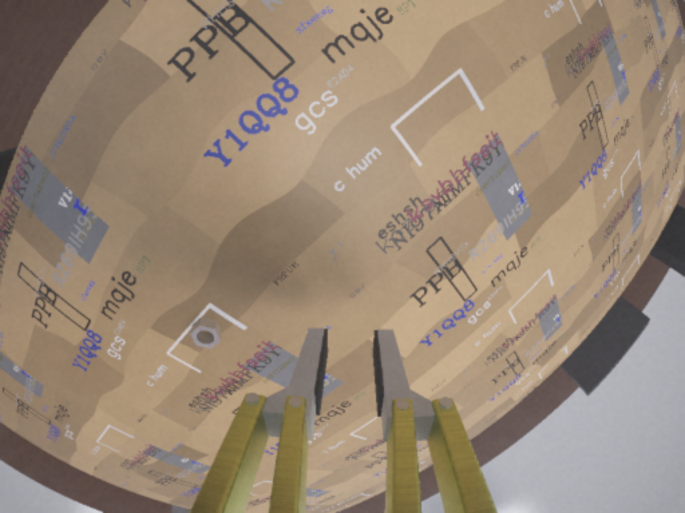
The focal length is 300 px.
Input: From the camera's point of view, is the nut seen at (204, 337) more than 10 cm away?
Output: yes
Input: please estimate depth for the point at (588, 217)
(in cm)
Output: 21.1 cm
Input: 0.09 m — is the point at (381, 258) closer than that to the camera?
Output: no
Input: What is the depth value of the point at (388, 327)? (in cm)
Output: 19.9 cm
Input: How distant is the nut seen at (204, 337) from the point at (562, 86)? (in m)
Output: 0.291 m
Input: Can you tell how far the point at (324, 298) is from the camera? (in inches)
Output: 6.8 in
